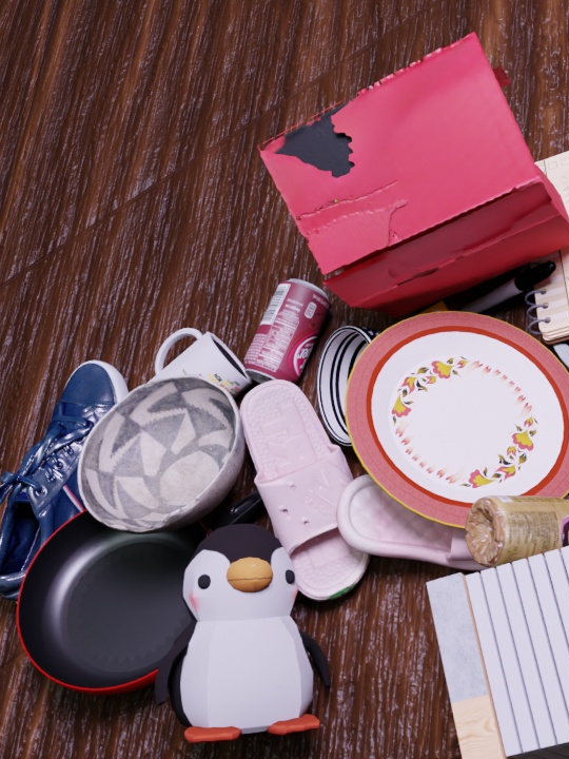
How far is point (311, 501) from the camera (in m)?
0.93
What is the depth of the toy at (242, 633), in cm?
89.9
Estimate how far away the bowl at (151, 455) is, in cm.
98.5
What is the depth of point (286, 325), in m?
1.03
